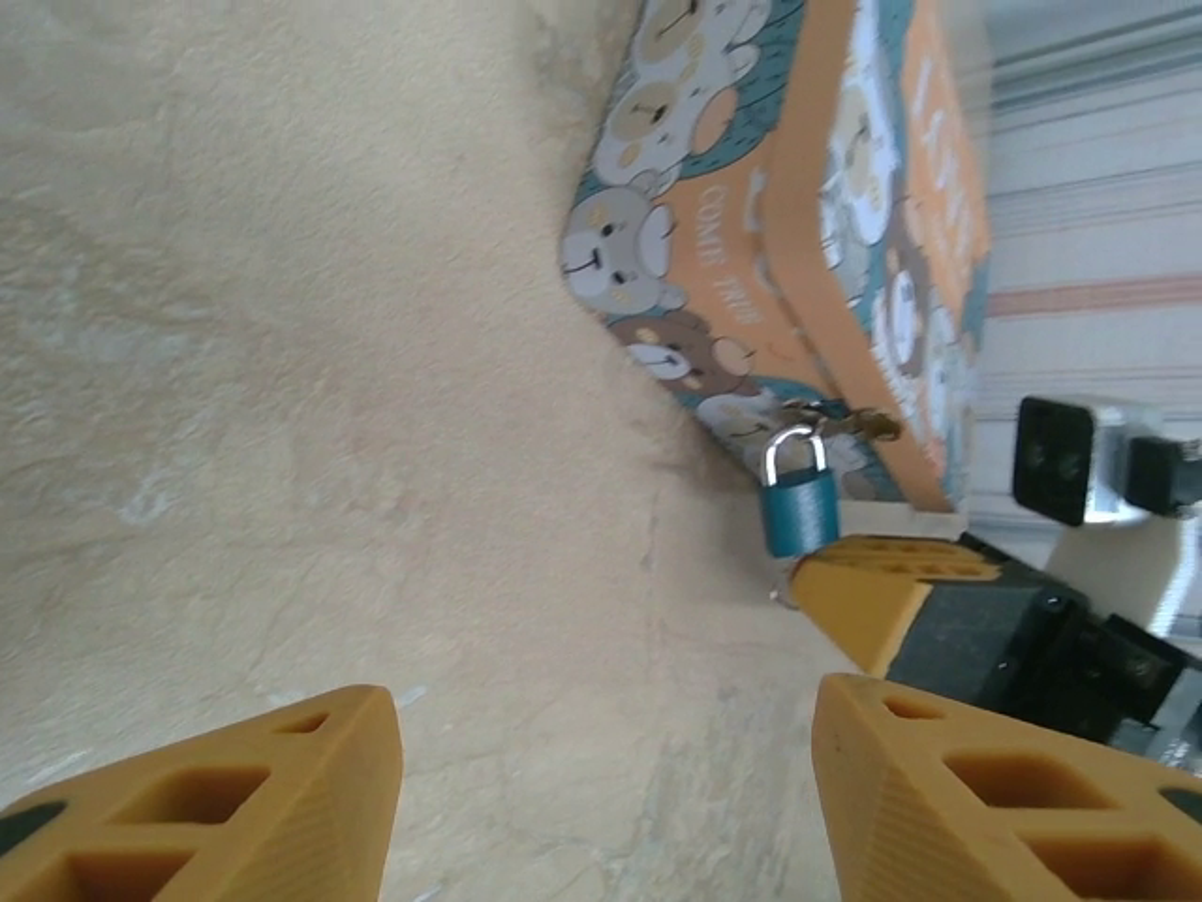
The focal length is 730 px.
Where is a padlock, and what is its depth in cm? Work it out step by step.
Position in the image: (799, 502)
Opposite edges: (800, 427), (800, 555)
Apparent size = 555 - 427 = 128 px
Physical size ~ 4.1 cm
Distance = focal length * physical size / apparent size = 730 * 4.1 / 128 = 23.4 cm
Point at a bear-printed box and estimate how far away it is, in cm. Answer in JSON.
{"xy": [778, 230], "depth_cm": 15.7}
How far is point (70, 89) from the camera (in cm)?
10.7
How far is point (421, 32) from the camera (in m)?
0.158
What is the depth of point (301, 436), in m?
0.138
